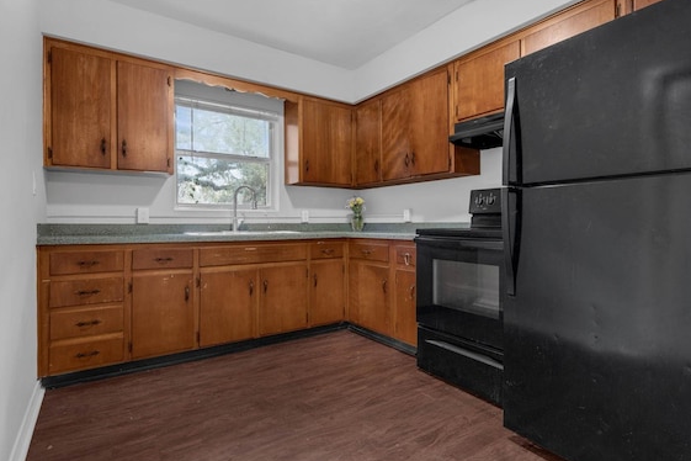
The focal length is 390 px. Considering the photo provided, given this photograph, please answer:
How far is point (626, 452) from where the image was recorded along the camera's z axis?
1.38m

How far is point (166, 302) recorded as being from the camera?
288 centimetres

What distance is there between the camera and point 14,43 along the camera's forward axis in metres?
1.70

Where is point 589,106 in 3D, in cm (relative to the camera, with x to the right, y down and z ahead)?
(96, -49, 148)

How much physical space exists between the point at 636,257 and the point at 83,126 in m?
3.39

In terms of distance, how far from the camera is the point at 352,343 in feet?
10.9

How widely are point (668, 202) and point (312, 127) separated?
10.3 ft

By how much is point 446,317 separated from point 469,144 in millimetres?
1408

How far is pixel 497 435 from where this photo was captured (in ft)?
6.17

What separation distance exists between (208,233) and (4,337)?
1.83m

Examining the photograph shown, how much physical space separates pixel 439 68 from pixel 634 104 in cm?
204

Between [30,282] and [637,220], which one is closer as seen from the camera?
[637,220]

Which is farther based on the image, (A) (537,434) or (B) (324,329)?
(B) (324,329)

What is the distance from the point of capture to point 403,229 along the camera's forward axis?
386 centimetres

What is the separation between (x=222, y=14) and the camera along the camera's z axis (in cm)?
308

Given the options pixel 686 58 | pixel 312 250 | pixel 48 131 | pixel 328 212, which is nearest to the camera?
pixel 686 58

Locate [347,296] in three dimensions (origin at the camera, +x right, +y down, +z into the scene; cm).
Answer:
(3, 63, 373)

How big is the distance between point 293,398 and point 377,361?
2.62 ft

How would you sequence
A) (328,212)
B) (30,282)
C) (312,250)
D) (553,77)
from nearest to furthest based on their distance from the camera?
(553,77), (30,282), (312,250), (328,212)

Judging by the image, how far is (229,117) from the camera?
3.82 m

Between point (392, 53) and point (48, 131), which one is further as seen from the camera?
point (392, 53)

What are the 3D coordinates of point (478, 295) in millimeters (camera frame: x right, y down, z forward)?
(804, 389, 2321)

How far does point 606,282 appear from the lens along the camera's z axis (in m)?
1.44
